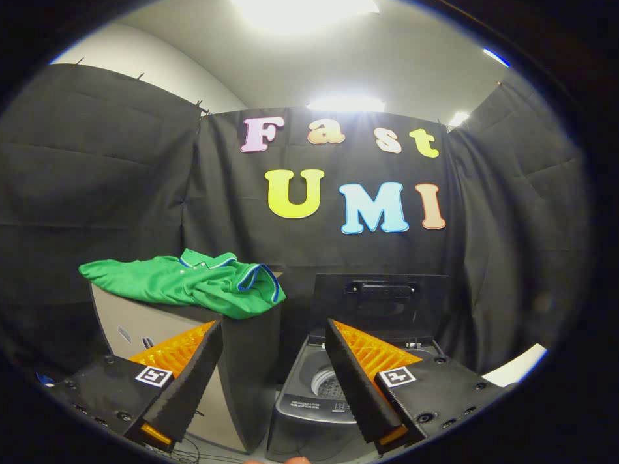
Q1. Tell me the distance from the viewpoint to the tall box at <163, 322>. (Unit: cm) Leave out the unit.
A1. 21.7

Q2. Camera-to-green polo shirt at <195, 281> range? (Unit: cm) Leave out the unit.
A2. 23.6

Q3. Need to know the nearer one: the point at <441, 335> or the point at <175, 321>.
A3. point at <175, 321>

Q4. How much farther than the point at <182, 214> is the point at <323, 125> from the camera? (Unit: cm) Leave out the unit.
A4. 18.3

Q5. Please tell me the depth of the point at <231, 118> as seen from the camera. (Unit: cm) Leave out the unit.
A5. 117.7

